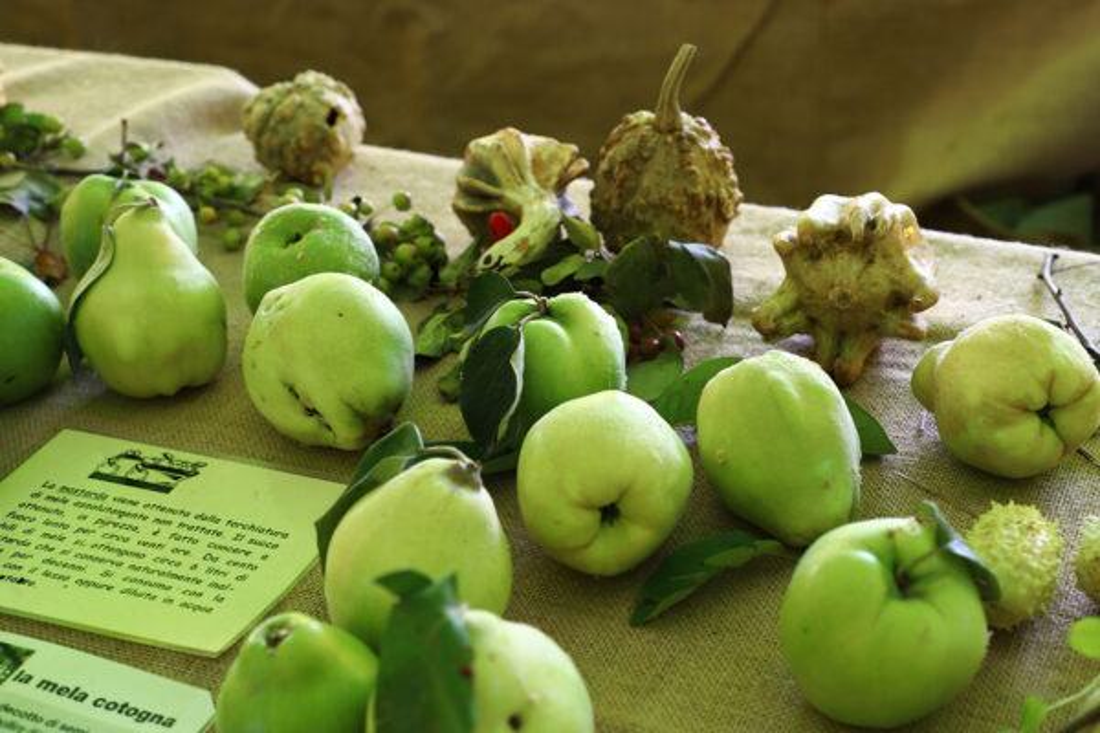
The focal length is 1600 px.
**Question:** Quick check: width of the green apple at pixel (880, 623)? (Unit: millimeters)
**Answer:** I'd put it at 77 millimeters.

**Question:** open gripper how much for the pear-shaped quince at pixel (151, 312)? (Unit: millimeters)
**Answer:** I'd say 78 millimeters.

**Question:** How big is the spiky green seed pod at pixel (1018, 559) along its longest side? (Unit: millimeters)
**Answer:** I'd say 48 millimeters.

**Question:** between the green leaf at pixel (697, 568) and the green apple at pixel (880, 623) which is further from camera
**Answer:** The green leaf is farther.

